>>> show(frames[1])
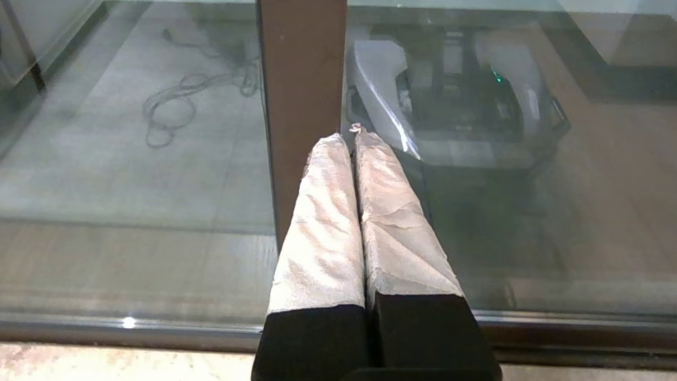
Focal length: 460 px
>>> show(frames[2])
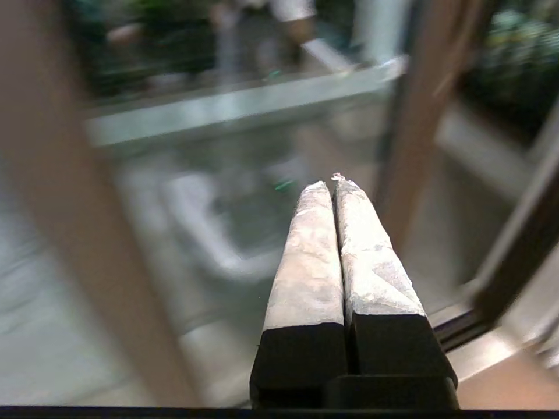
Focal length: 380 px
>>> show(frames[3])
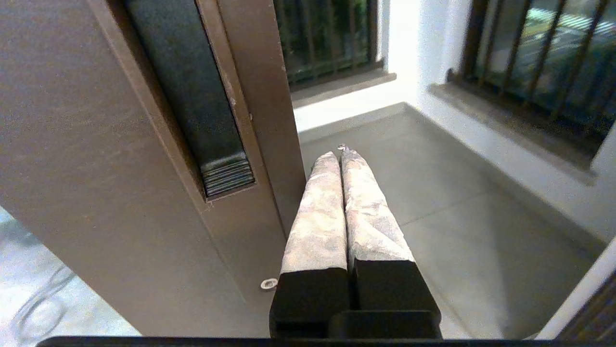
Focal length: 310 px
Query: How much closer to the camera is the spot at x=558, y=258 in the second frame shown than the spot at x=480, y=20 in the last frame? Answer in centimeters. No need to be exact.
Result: 46 centimetres
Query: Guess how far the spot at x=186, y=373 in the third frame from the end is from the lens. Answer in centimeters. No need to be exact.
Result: 92 centimetres
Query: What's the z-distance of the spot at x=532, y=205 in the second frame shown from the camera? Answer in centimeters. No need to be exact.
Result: 97 centimetres
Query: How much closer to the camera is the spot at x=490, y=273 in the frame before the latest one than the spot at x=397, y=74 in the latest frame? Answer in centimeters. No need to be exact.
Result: 78 centimetres
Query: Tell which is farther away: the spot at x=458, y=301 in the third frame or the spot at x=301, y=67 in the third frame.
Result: the spot at x=301, y=67 in the third frame
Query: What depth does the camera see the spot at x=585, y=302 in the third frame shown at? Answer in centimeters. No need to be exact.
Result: 66 centimetres
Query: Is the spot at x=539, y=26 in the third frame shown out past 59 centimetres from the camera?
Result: yes
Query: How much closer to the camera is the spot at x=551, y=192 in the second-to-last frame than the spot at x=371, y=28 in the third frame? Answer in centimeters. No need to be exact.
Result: 94 centimetres
